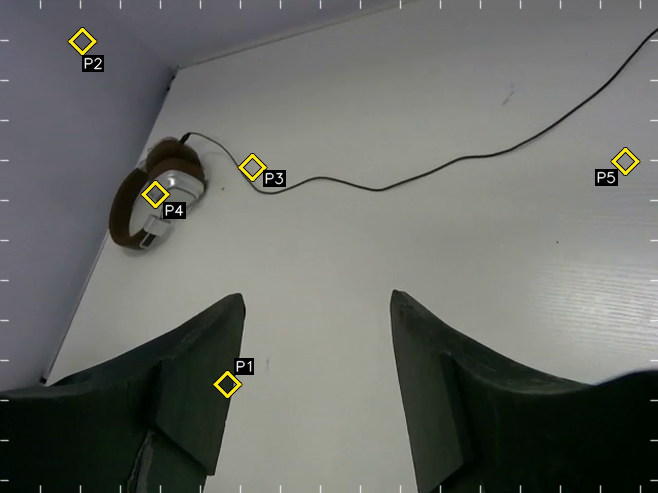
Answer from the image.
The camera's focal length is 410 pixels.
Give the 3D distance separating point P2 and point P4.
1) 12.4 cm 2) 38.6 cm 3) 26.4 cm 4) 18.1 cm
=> 2
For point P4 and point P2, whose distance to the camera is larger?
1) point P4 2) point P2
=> 2
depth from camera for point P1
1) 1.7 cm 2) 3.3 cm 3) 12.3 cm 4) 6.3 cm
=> 3
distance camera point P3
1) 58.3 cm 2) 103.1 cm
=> 1
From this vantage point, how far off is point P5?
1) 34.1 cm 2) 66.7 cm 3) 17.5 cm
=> 1
